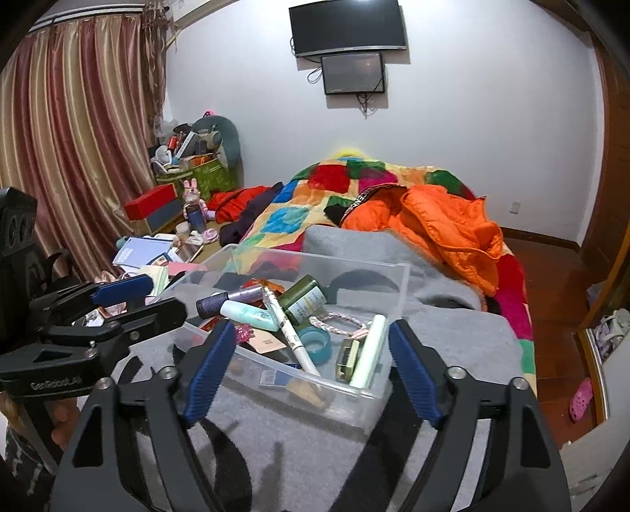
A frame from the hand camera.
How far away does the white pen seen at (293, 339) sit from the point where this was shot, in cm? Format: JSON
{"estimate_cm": 22.8}
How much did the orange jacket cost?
Can't tell from the photo.
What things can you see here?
A clear plastic box of pens and tubes, a bed with a colourful cover, an orange jacket, two wall-mounted screens, striped curtains, a pink shoe and a black gripper.
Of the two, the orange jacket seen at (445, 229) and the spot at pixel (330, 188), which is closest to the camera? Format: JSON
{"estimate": "orange jacket seen at (445, 229)"}
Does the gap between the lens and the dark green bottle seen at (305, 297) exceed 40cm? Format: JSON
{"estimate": false}
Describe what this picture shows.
A black gripper with blue pads is held in front of a clear plastic box of small items on a bed, in a cluttered bedroom with screens on the wall and striped curtains.
